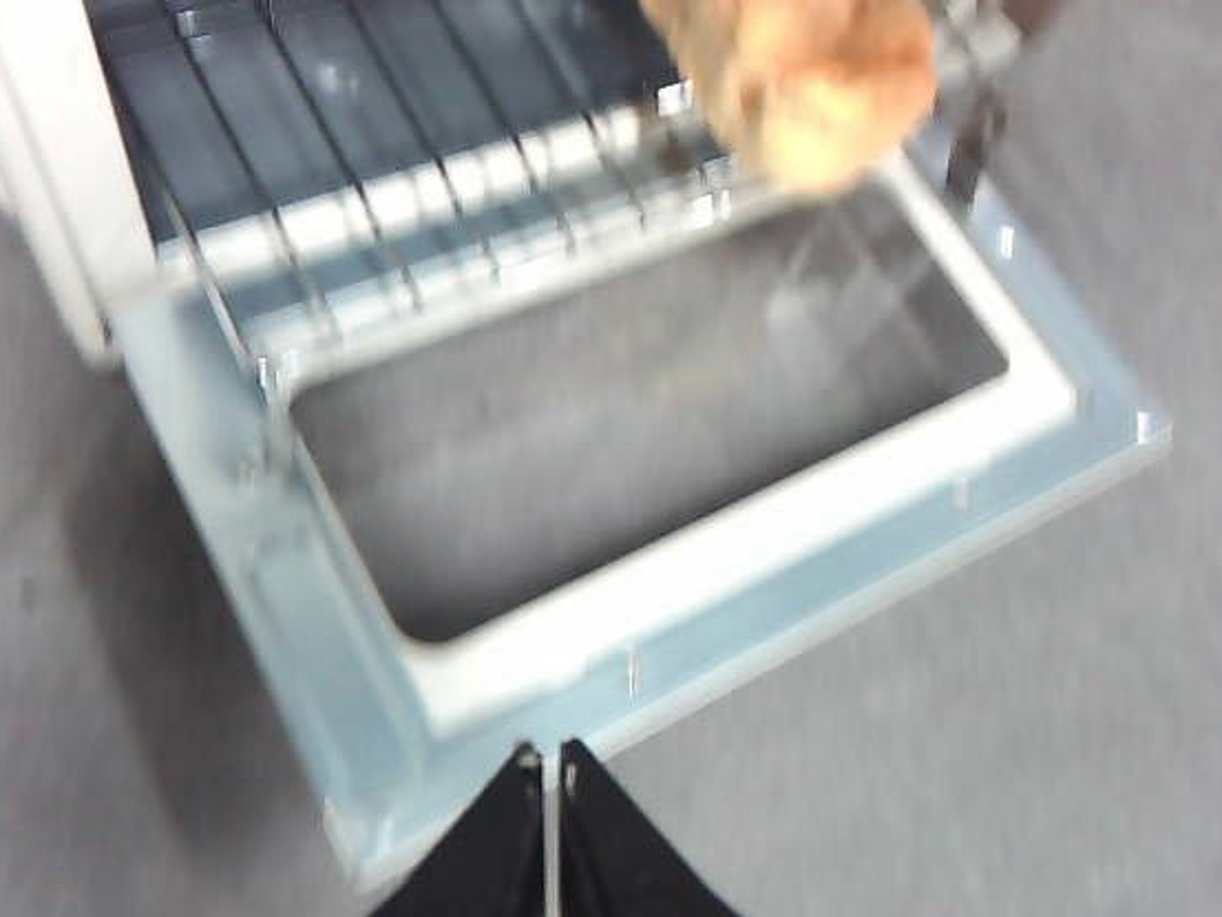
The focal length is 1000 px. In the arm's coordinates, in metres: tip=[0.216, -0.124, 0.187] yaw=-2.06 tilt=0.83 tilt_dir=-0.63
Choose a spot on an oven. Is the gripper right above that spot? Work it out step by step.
Oven: pixel (553, 420)
Where the gripper would land: (464, 889)
Offset right in the image ≈ 0.024 m
Offset up in the image ≈ 0.151 m
Image right, in the arm's axes = (cos(yaw), sin(yaw)) = (cos(-2.06), sin(-2.06)) = (-0.470, -0.883)
Image up, in the arm's axes = (-sin(yaw), cos(yaw)) = (0.883, -0.470)
Move = offset right * image right + offset up * image up = 0.024 * (-0.470, -0.883) + 0.151 * (0.883, -0.470) = (0.122, -0.092) m
Goal = tip + move = (0.216, -0.124) + (0.122, -0.092) = (0.338, -0.216) m
Distance to move = sqrt(0.122^2 + (-0.092)^2) = 0.153 m
Lined up (within 0.02 m)? 0.153 >= 0.02, so no
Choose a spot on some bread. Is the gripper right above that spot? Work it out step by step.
Bread: pixel (809, 87)
Where the gripper would land: (464, 889)
Offset right in the image ≈ 0.071 m
Offset up in the image ≈ 0.181 m
Image right, in the arm's axes = (cos(yaw), sin(yaw)) = (cos(-2.06), sin(-2.06)) = (-0.470, -0.883)
Image up, in the arm's axes = (-sin(yaw), cos(yaw)) = (0.883, -0.470)
Move = offset right * image right + offset up * image up = 0.071 * (-0.470, -0.883) + 0.181 * (0.883, -0.470) = (0.126, -0.148) m
Goal = tip + move = (0.216, -0.124) + (0.126, -0.148) = (0.342, -0.272) m
Distance to move = sqrt(0.126^2 + (-0.148)^2) = 0.194 m
Lined up (within 0.02 m)? 0.194 >= 0.02, so no
